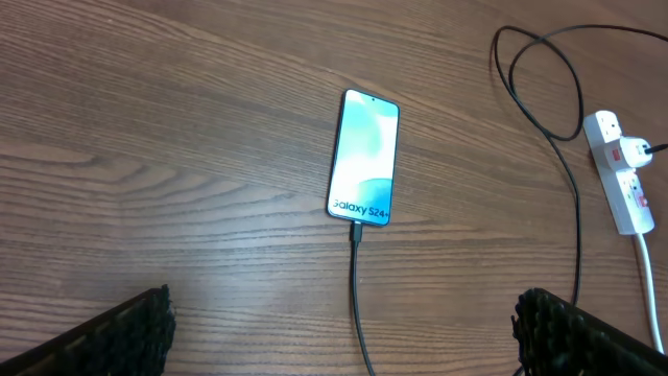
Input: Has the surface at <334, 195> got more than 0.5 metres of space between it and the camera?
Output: No
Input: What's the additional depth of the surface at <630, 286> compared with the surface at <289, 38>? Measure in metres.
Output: 0.122
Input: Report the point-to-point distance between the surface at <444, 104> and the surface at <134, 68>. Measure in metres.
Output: 0.375
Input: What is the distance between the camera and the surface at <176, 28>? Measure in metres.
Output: 0.355
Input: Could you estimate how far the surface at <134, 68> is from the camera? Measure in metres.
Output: 0.330
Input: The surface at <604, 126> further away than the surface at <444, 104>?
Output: Yes
